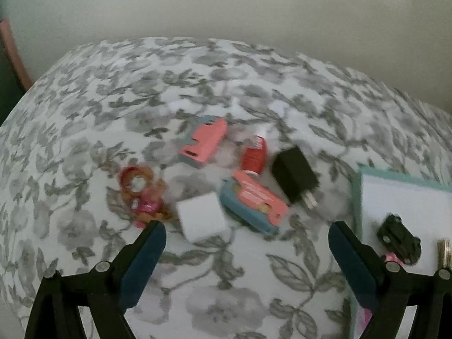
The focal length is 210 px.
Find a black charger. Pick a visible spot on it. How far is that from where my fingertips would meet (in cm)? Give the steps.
Where the fingertips would meet: at (245, 219), depth ≈ 13.1 cm
Black charger: at (294, 174), depth ≈ 20.9 cm
Ahead = object depth - fingertip depth = 20.9 - 13.1 = 7.8 cm
Right of the fingertips ≈ 5.0 cm
Down from the fingertips ≈ -2.5 cm
Distance = sqrt(ahead^2 + right^2 + down^2) = sqrt(7.8^2 + 5.0^2 + (-2.5)^2) = 9.6 cm
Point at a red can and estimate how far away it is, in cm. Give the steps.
Location: (254, 155)
Opposite edges: (245, 148), (266, 154)
Size in the image = sqrt((266 - 245)^2 + (154 - 148)^2) = 22 px
True size ≈ 2.6 cm
Distance = focal length * true size / size in the image = 210 * 2.6 / 22 = 24.8 cm
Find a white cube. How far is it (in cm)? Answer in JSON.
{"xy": [201, 219], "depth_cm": 19.2}
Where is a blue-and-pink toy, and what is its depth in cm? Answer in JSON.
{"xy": [255, 203], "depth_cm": 21.0}
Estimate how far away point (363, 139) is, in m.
0.28
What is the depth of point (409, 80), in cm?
39.3
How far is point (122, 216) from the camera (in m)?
0.21
